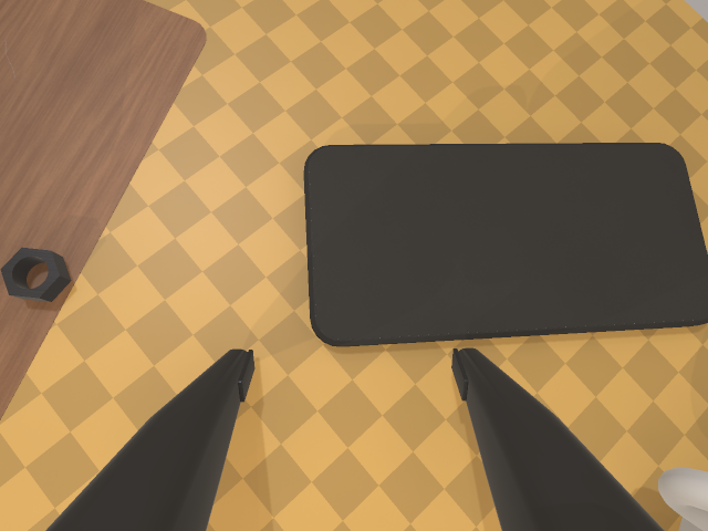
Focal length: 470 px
> What's the camera's distance to the phone near x=500, y=241 (mm)? Digits only.
176
> What's the camera's distance to pixel x=345, y=523 (mm)? Digits only.
156
> Camera distance of the nut near x=21, y=271 (mm)? Digits only.
159
> Please tell me the depth of pixel x=253, y=112 as seen from the camera. [mm] Digits only.
186
> Where along the depth axis is pixel x=185, y=356, counting from the camera (mm)? Digits only.
162
> How far apart, point to point, are the phone near x=500, y=241 and the nut near x=21, y=271 (mm)? Digits only.
167
> Depth to pixel x=412, y=295, please. [mm] Digits only.
167
